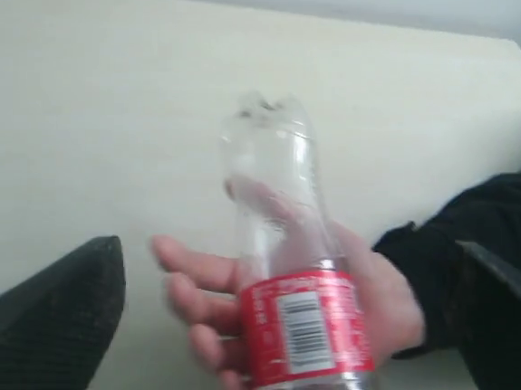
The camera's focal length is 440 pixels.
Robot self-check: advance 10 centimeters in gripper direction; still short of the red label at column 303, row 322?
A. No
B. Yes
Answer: A. No
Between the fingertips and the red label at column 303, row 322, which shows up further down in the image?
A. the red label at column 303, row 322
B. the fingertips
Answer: A. the red label at column 303, row 322
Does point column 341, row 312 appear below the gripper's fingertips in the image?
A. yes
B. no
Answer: A. yes
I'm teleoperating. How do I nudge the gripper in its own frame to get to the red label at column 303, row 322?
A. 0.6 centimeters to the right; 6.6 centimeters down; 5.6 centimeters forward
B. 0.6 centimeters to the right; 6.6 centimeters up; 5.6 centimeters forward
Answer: A. 0.6 centimeters to the right; 6.6 centimeters down; 5.6 centimeters forward
